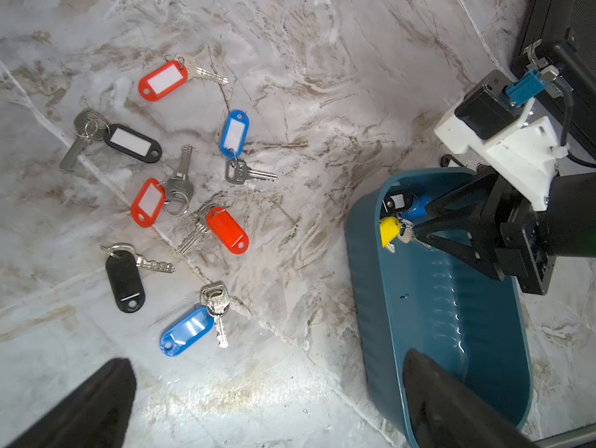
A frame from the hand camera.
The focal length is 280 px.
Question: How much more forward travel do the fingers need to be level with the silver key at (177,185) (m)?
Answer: 0.173

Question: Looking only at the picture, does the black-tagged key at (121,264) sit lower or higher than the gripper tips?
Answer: higher

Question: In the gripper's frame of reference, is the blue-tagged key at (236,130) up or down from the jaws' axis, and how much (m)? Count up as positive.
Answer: 0.029

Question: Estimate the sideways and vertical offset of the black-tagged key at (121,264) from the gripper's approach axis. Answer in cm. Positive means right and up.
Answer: [-12.1, -5.3]

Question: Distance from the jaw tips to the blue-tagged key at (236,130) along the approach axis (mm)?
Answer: 220

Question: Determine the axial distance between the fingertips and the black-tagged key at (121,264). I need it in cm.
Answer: 12.5

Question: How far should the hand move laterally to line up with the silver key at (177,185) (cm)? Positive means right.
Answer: -8.2

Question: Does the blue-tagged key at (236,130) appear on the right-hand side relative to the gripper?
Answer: no

